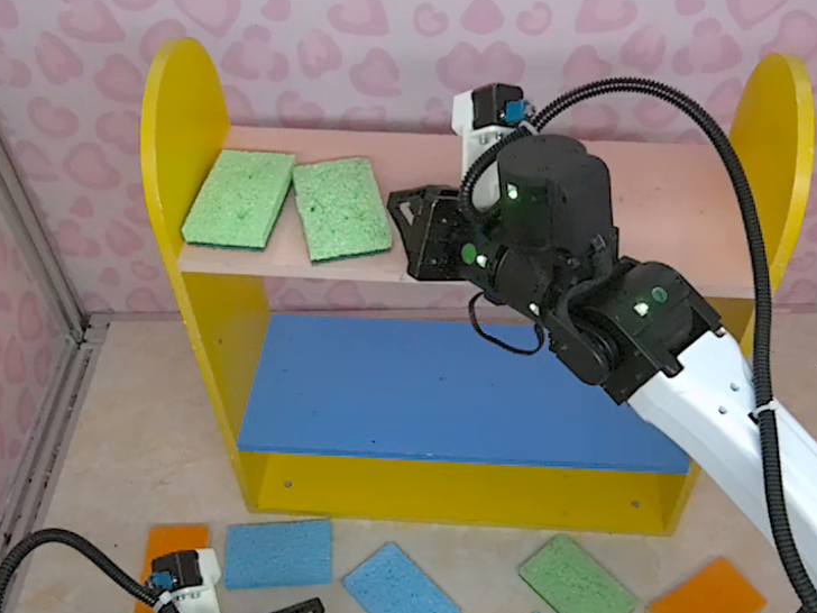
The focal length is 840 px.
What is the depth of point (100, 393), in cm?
116.3
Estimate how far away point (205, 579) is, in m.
0.69
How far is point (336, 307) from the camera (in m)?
1.26
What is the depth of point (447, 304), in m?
1.26
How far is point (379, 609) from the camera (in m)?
0.93
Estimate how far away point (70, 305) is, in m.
1.22
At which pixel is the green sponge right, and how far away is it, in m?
(560, 570), 0.948 m
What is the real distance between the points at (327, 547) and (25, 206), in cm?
59.4
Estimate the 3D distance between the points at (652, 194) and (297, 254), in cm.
32.8
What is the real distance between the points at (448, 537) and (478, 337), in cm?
40.8
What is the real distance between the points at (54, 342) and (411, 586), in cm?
67.2
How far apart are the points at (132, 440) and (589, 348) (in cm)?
76.7
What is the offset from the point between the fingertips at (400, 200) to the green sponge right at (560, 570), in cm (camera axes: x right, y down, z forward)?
17.2, 36.5, 23.9
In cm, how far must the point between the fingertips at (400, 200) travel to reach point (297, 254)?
9.8
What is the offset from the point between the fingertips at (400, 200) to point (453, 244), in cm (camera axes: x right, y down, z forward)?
4.3, 5.2, -8.8
